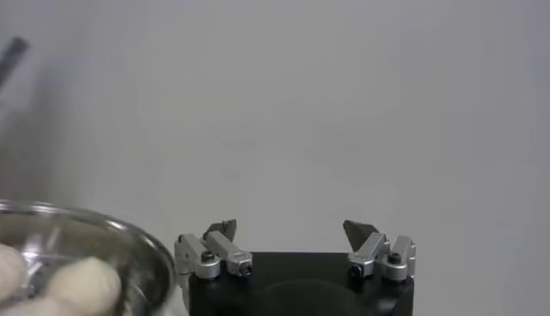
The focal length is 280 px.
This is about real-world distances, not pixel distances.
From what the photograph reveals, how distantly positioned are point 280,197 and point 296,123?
0.136 meters

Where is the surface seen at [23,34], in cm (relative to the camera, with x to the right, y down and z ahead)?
(-75.7, -37.0, 83.2)

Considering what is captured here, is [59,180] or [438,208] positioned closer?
[438,208]

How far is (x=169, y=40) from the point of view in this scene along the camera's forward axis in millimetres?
712

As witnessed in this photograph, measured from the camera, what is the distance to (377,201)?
1.356ft

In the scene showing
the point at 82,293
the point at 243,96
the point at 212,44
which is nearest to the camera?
the point at 82,293

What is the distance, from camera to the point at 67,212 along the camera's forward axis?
1.301 ft

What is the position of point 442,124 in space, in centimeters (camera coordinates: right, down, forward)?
(22.4, -4.8, 38.1)

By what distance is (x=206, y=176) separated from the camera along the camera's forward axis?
23.81 inches

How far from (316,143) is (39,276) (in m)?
0.430

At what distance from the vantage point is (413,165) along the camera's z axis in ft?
1.290

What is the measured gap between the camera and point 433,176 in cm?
37.9

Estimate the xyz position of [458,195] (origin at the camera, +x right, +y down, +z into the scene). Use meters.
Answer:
(0.234, 0.047, 0.362)

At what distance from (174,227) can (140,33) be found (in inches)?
21.05

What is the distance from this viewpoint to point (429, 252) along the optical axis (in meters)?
0.371

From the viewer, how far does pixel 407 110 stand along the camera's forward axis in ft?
1.331

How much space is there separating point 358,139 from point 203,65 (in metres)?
0.414

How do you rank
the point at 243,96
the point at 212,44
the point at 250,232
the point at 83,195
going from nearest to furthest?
the point at 250,232, the point at 243,96, the point at 212,44, the point at 83,195

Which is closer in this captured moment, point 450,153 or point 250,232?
point 450,153

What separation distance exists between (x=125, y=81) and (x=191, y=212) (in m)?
0.437

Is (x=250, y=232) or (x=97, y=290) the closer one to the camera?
(x=97, y=290)

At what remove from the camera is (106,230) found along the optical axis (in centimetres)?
40.9

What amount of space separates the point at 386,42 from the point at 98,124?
2.609 ft
